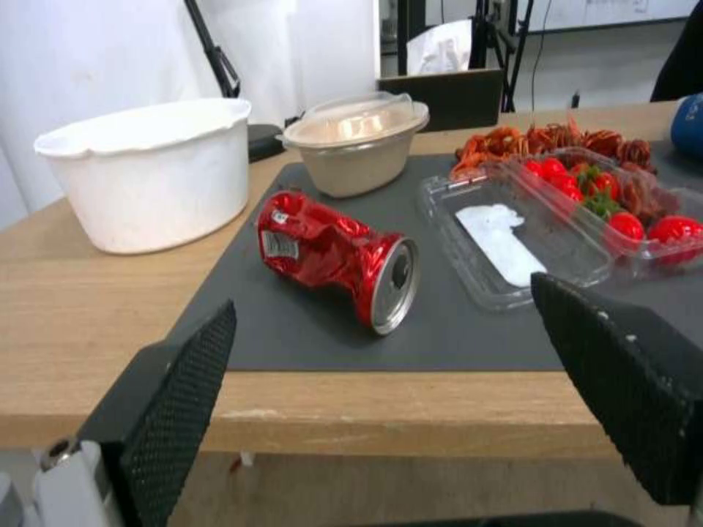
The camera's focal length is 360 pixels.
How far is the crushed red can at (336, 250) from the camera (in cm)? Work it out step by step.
Physical size: about 13.2 cm
Edge pixels: (263, 207), (413, 297)
Size in the image = sqrt((413 - 263)^2 + (297 - 207)^2) = 175 px
Distance = focal length * physical size / size in the image = 360 * 13.2 / 175 = 27.2 cm
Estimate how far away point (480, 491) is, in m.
0.969
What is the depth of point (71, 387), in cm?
23.5
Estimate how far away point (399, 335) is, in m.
0.239
